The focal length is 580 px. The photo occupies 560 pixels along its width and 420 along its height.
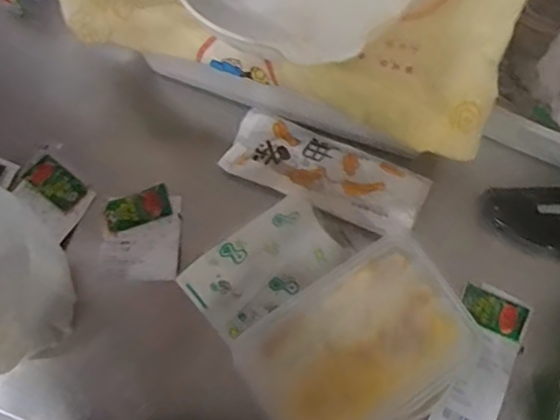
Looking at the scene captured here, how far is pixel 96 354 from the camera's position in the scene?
1.960 feet

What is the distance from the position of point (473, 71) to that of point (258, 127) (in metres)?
0.25

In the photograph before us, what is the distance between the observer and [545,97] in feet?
1.80

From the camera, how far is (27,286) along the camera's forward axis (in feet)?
1.66

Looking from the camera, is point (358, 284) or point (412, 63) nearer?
point (358, 284)

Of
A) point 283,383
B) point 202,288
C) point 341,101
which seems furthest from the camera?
point 202,288

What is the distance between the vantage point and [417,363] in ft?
1.42

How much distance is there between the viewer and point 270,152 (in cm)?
60.2

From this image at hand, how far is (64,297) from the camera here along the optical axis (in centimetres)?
57.0

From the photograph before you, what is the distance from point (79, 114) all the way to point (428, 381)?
0.48 m

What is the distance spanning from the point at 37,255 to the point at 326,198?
0.26 meters

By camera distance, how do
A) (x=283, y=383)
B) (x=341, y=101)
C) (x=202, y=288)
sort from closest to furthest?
1. (x=283, y=383)
2. (x=341, y=101)
3. (x=202, y=288)

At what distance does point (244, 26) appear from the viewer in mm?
509

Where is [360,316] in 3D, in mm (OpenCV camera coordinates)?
(62, 82, 447)

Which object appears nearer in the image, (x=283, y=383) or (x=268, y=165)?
(x=283, y=383)

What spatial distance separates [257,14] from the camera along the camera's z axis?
1.691 feet

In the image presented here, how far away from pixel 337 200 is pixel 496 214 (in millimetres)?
169

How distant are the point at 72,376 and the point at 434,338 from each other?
361 millimetres

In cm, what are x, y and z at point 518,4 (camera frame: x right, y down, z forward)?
(20.9, -17.9, 48.0)

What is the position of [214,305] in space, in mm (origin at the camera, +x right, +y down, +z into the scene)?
(-64, 93, 582)

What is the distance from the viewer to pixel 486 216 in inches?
23.48

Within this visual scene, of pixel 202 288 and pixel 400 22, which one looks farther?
pixel 202 288

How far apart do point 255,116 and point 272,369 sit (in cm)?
29.1
